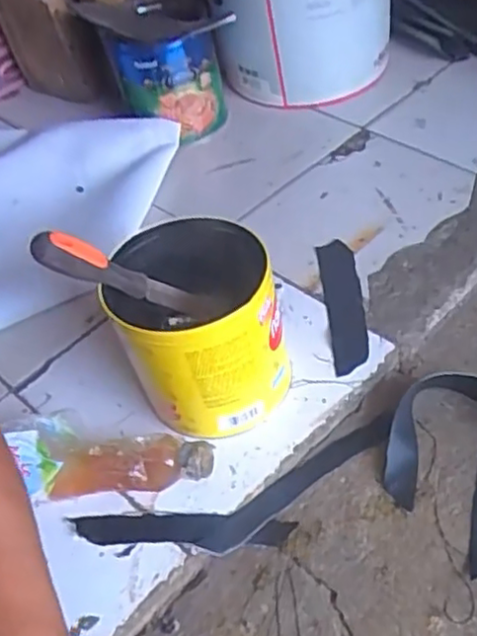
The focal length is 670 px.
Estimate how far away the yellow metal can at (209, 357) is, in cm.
64.7
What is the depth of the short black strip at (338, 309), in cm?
76.4
